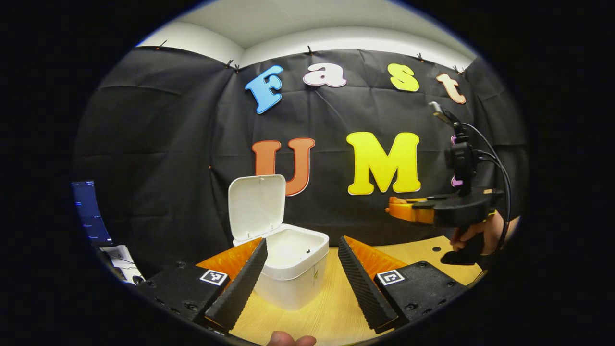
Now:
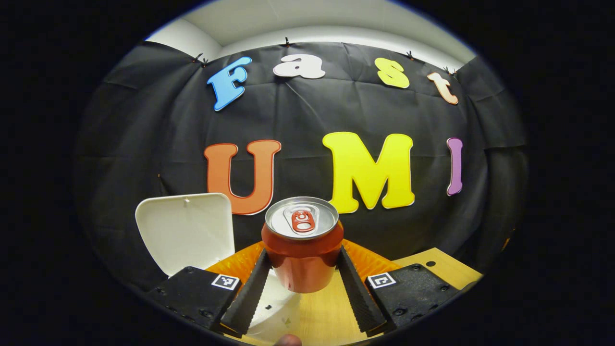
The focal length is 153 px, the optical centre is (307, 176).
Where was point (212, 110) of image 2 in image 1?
[255, 113]
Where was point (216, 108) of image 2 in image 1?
[258, 112]
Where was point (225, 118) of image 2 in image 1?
[267, 119]
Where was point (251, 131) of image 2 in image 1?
[290, 130]
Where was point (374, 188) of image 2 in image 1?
[386, 175]
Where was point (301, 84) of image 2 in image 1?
[327, 92]
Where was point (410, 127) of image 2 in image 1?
[417, 126]
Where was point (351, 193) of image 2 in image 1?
[368, 179]
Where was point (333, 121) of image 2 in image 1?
[354, 123]
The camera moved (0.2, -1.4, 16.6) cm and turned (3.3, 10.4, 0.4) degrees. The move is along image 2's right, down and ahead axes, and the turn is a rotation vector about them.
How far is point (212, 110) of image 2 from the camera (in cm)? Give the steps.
In image 1: (255, 113)
Lens distortion: too large to triangulate
Depth by eye ≈ 51.8 cm
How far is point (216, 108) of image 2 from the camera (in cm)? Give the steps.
In image 1: (258, 112)
Lens distortion: too large to triangulate
Depth by eye ≈ 51.9 cm
